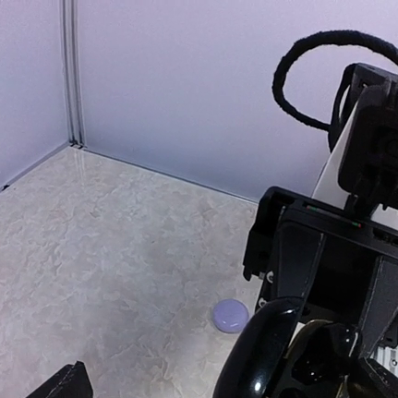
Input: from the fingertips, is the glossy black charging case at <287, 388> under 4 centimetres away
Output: yep
